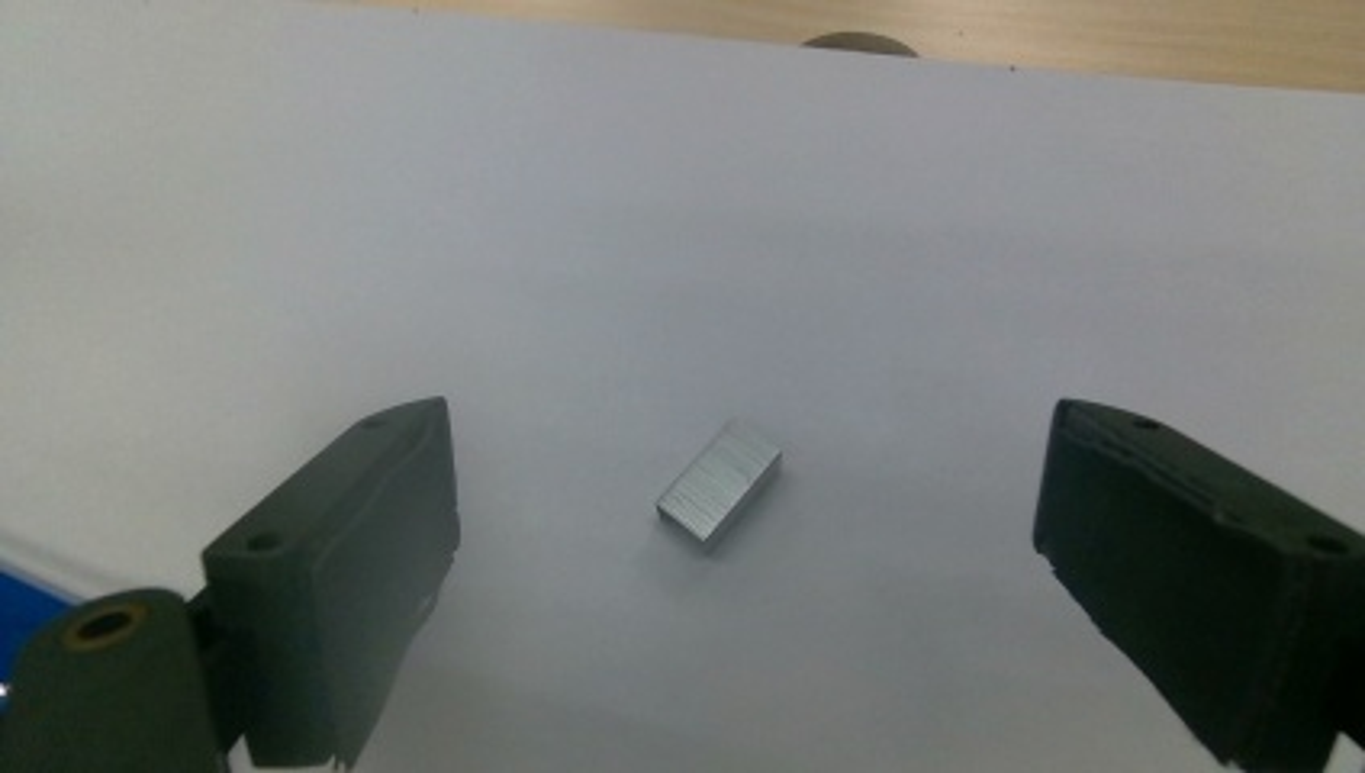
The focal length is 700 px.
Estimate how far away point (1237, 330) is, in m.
0.151
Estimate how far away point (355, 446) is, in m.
0.083
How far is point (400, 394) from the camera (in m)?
0.159
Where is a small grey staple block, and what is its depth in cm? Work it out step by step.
Location: (732, 471)
Endpoints: (684, 525), (760, 438)
Span in the image = √((760 - 684)² + (525 - 438)²) = 116 px
True span ≈ 2.3 cm
Distance from the camera = focal length × true span / span in the image = 700 × 2.3 / 116 = 13.9 cm
